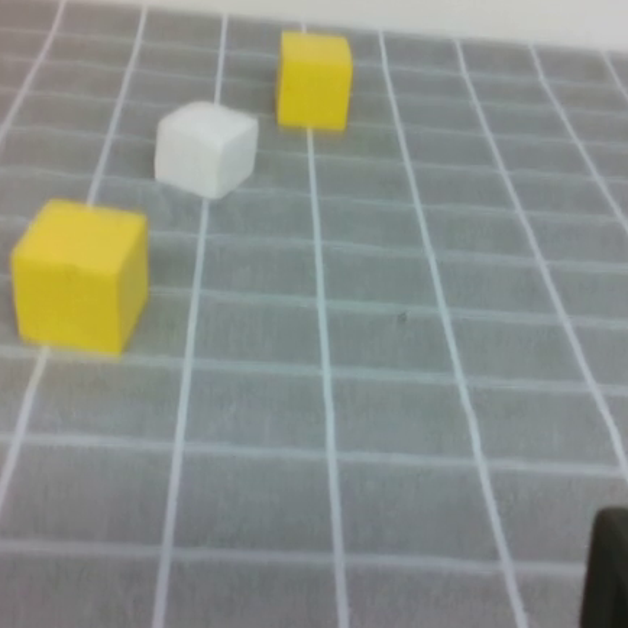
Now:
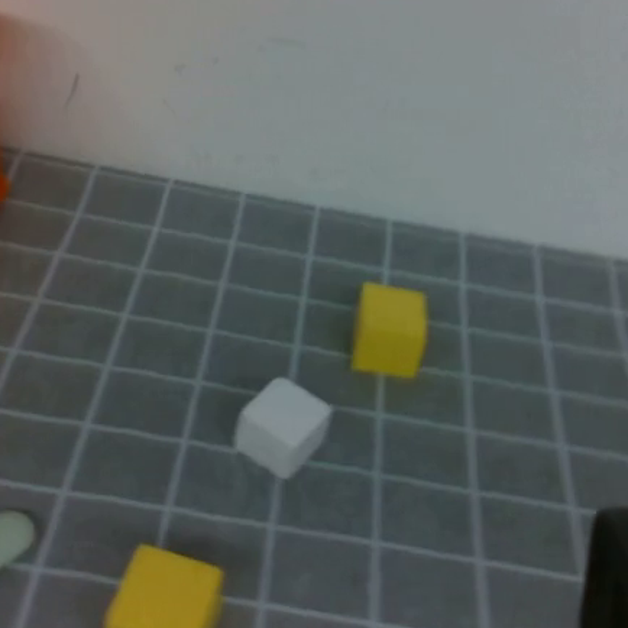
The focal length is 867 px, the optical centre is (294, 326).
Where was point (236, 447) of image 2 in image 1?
[157, 178]
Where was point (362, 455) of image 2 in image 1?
[296, 182]
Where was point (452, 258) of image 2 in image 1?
[371, 47]
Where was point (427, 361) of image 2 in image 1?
[355, 118]
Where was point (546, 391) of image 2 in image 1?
[482, 135]
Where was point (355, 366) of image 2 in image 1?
[280, 123]
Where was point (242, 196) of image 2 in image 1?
[144, 7]
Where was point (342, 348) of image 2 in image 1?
[264, 110]
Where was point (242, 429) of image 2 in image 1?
[160, 144]
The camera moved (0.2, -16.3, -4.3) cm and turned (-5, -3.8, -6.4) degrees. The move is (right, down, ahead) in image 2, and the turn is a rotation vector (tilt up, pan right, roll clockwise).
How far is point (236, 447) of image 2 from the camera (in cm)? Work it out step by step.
Match in image 1: (157, 178)
Lens distortion: small
Without the rotation = (157, 178) rotated by (5, 3.8, 6.4) degrees = (235, 89)
Disparity in y = 89 - 447 = -358 px
Pixels from centre = 89 - 326 = -237 px
Depth = (focal length · move down - pixels from centre · move ahead) / disparity = (867 · (-16.3) - (-237) · (-4.3)) / (-358) = (-14132.1 - 1019.1) / (-358) = -15151.2 / (-358) = 42.3 cm
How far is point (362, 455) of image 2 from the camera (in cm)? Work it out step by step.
Match in image 1: (296, 182)
Lens distortion: small
Without the rotation = (296, 182) rotated by (5, 3.8, 6.4) degrees = (375, 107)
Disparity in y = 107 - 455 = -348 px
Pixels from centre = 107 - 326 = -219 px
Depth = (focal length · move down - pixels from centre · move ahead) / disparity = (867 · (-16.3) - (-219) · (-4.3)) / (-348) = (-14132.1 - 941.7) / (-348) = -15073.8 / (-348) = 43.3 cm
